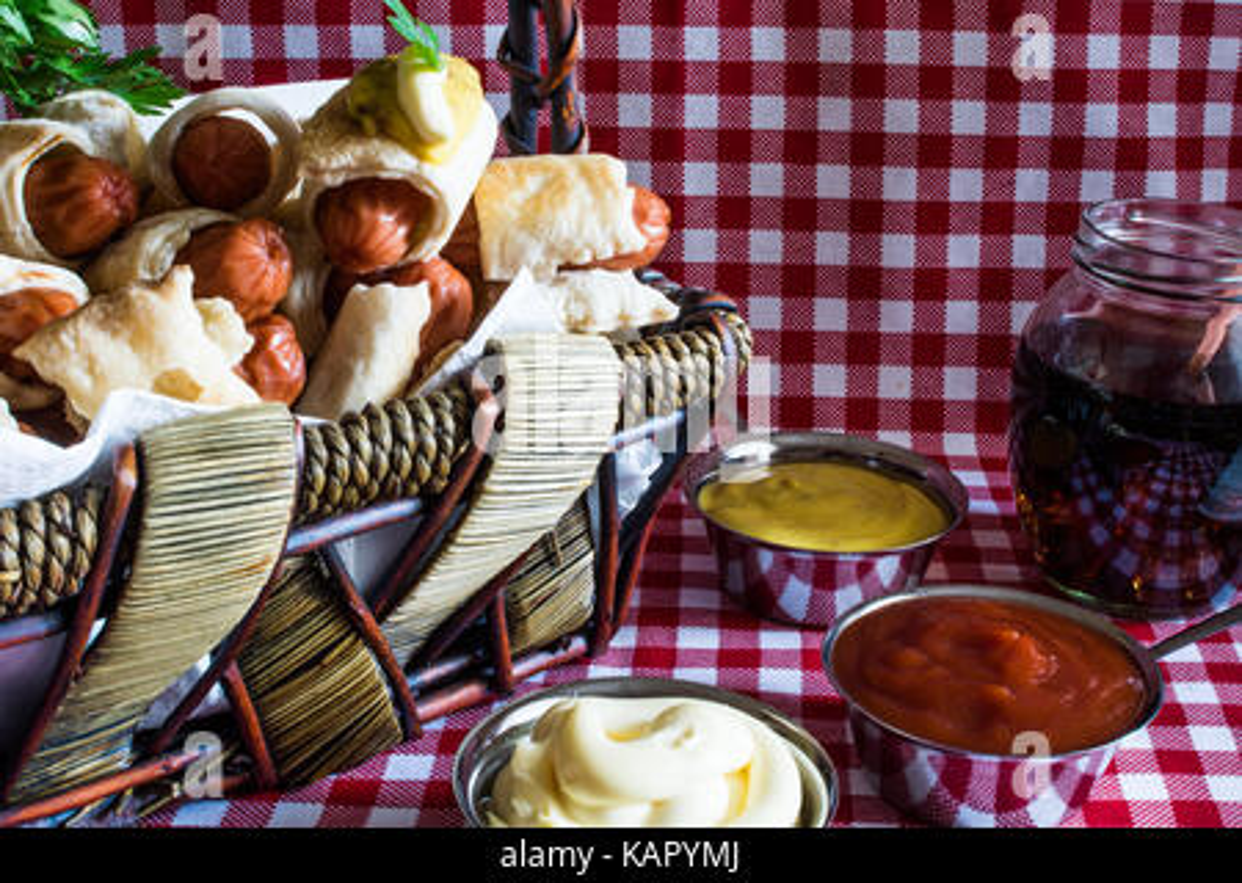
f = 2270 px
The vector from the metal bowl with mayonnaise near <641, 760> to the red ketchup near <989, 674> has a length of 8.6 centimetres.
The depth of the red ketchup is 47.8 centimetres.
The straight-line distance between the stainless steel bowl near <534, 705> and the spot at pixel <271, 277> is 10.4 centimetres.
